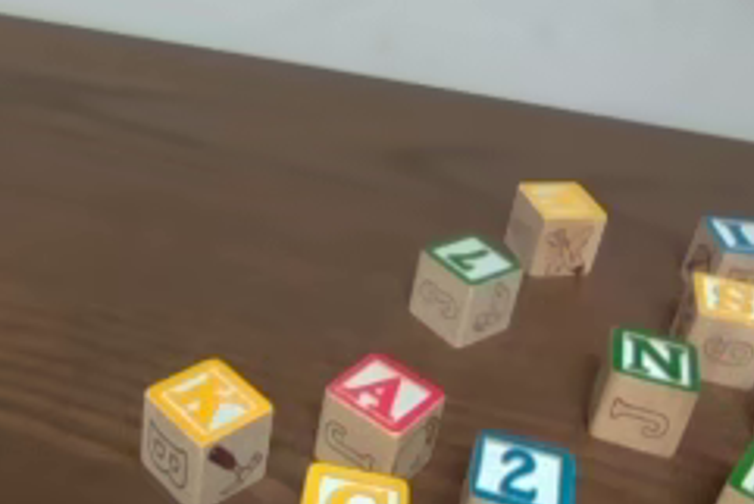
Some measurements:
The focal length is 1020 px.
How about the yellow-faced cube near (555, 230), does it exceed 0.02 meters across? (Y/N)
Y

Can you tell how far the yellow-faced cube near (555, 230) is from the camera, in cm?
Somewhere near 43.3 centimeters.

